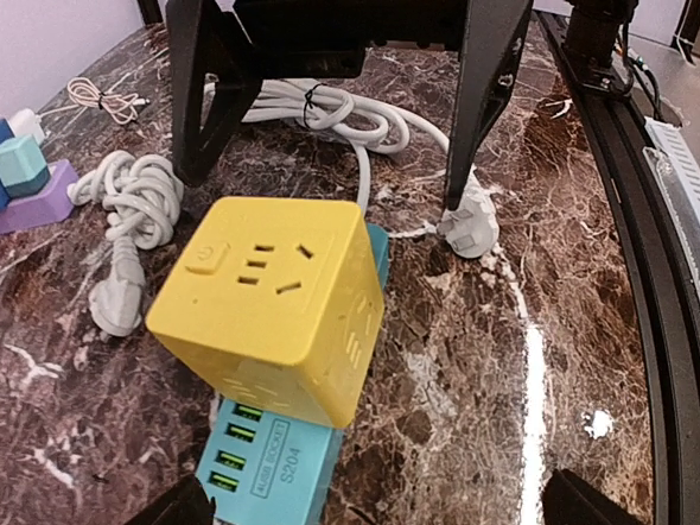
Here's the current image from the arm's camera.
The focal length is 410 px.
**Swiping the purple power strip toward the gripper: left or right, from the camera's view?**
Right.

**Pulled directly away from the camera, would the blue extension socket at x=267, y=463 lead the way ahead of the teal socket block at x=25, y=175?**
No.

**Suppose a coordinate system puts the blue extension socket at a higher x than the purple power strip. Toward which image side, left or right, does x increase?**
Right.

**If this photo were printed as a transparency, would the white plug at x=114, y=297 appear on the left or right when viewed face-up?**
Left.

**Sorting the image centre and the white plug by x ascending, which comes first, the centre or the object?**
The object.

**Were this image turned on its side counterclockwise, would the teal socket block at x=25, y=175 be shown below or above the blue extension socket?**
Below.

